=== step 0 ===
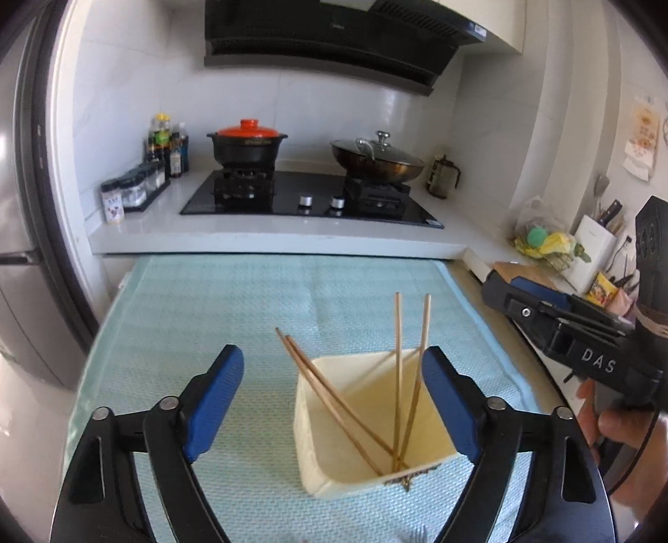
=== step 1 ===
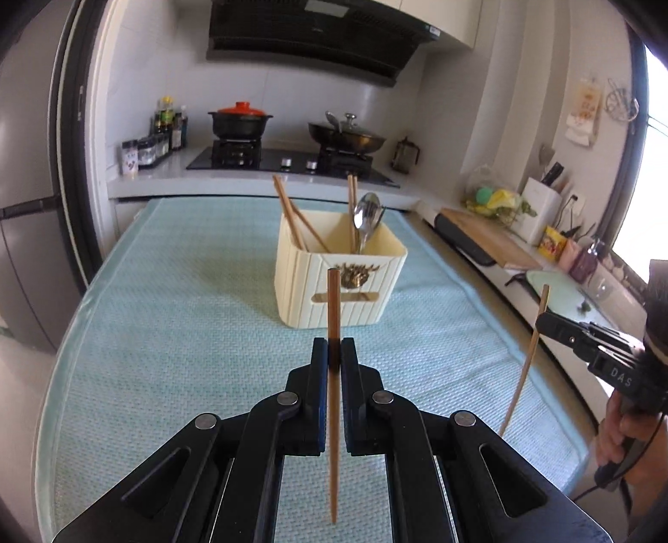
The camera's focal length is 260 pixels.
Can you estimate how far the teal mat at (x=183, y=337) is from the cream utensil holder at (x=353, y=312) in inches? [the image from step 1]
About 9.4 inches.
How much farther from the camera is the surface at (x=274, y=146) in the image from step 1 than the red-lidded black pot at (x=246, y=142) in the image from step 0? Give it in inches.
20.6 inches.
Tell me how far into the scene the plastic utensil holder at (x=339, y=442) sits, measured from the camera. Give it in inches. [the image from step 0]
About 10.8 inches.
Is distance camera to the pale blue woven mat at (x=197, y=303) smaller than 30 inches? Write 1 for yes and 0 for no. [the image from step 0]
1
